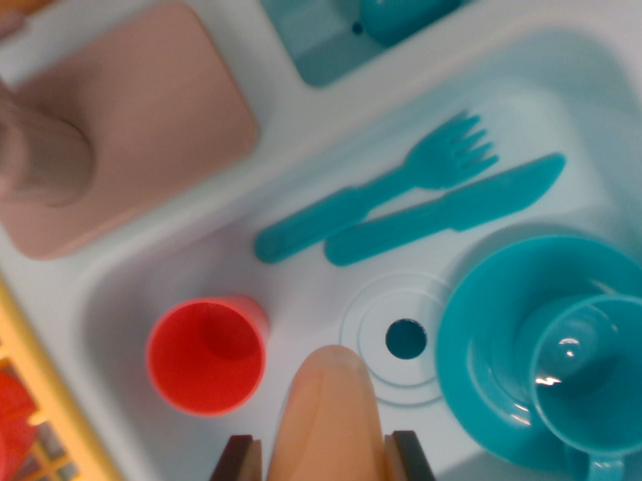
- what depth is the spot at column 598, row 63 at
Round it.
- Roughly 0.20 m
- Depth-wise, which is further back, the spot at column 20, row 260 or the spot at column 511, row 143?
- The spot at column 511, row 143
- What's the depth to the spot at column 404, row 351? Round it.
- Roughly 0.27 m
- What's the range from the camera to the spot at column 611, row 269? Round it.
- Roughly 0.25 m
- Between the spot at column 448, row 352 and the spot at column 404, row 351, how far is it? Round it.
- Roughly 0.02 m
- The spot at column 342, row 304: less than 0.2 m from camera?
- No
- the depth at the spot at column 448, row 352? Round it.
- Roughly 0.25 m
